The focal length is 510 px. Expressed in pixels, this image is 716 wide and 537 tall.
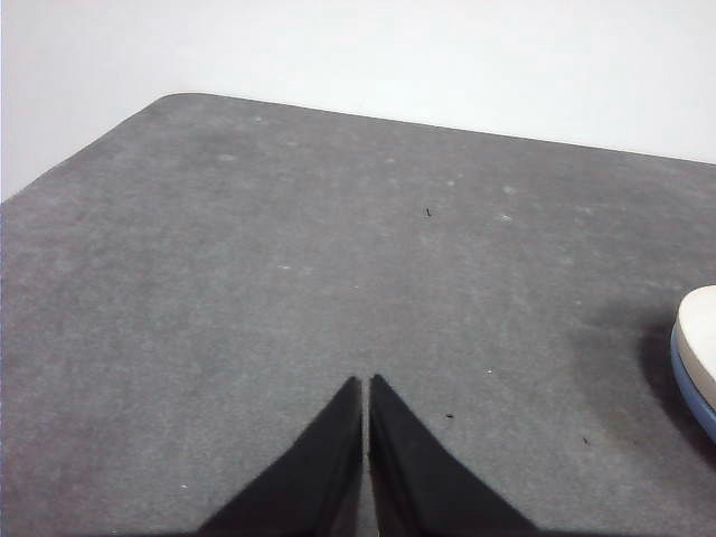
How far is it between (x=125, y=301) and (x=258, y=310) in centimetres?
8.2

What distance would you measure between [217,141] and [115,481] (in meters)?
0.42

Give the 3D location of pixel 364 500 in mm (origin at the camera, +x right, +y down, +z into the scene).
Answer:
(-1, 104, 229)

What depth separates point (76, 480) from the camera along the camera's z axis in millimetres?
220

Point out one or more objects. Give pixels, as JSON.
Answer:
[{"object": "white plate", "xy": [703, 336]}]

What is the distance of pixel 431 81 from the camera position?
66.0 centimetres

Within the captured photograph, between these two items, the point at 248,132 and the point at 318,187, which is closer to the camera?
the point at 318,187

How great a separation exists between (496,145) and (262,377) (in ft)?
1.63

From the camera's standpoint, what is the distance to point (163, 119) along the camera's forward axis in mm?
606

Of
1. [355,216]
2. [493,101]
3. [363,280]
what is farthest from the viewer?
[493,101]

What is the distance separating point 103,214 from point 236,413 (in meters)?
0.23

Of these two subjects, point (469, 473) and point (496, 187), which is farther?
point (496, 187)

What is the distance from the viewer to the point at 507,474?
0.25 m

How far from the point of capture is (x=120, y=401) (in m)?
0.26

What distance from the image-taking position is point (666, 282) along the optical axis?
41.8cm

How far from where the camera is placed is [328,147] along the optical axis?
0.59 meters

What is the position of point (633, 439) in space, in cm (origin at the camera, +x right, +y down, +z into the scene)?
(14.4, 9.2, 27.5)

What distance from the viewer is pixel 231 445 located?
0.24 m
